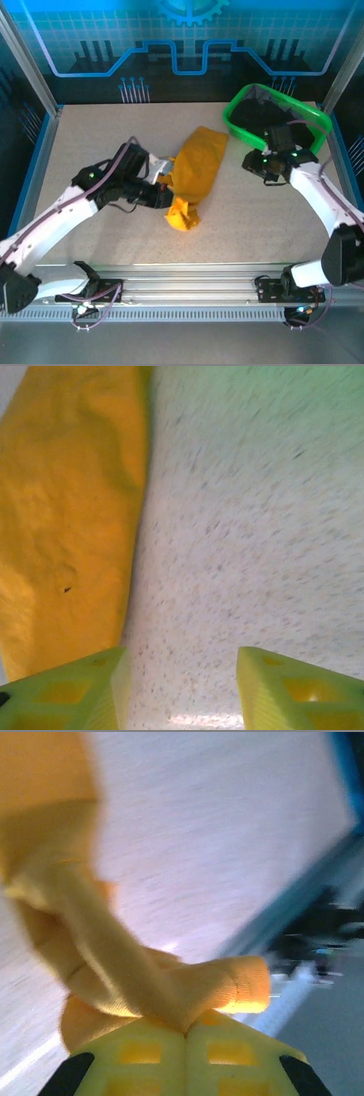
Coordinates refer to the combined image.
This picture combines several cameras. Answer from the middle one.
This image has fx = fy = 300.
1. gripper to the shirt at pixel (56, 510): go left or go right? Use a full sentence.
The side of the gripper that the shirt at pixel (56, 510) is on is the left.
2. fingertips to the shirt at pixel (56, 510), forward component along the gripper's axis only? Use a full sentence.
The along-axis distance from the fingertips to the shirt at pixel (56, 510) works out to 0.182 meters.
